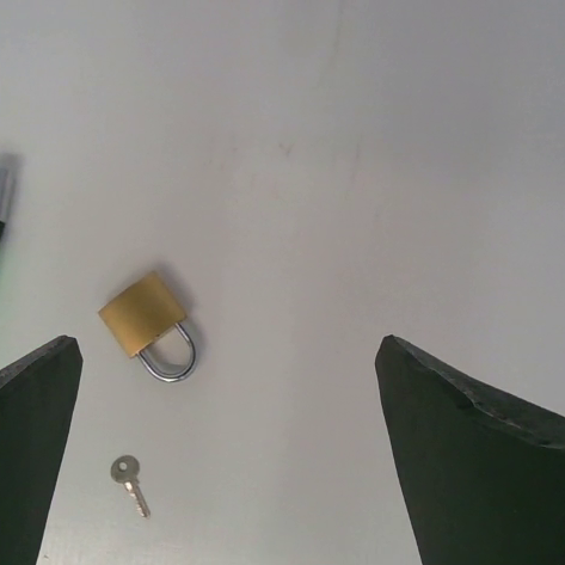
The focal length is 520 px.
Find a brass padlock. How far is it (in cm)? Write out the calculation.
Location: (143, 311)
Opposite edges: (125, 290), (187, 375)
Span in the image = √((187 − 125)² + (375 − 290)²) = 105 px
True span ≈ 7.1 cm
Depth = focal length × true span ÷ span in the image = 520 × 7.1 ÷ 105 = 35.2 cm
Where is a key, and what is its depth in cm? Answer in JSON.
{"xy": [127, 465], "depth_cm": 35.1}
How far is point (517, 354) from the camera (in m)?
0.344
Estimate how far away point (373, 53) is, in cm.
37.6
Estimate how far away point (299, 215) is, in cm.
36.4
